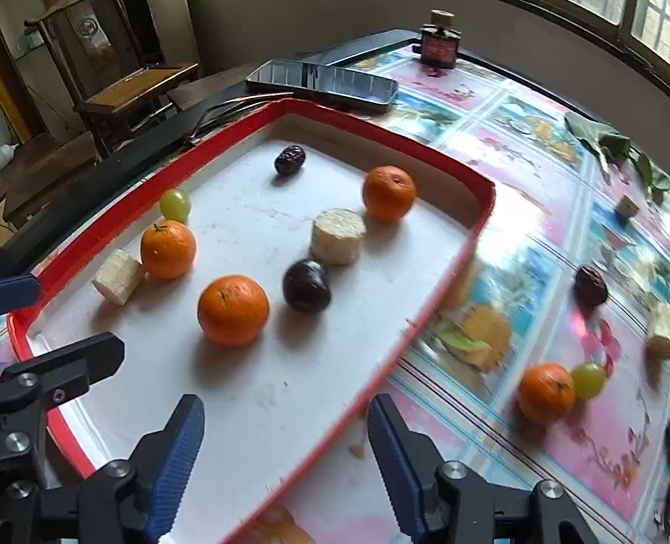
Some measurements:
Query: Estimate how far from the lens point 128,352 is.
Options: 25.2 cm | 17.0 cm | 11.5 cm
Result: 17.0 cm
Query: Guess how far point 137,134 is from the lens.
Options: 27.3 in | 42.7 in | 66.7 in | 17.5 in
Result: 42.7 in
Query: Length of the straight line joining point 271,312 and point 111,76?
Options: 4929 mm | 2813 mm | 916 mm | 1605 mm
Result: 1605 mm
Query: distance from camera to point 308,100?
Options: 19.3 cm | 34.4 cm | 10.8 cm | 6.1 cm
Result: 34.4 cm
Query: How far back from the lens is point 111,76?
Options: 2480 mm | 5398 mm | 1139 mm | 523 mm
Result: 1139 mm
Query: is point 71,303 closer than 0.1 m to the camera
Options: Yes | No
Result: No
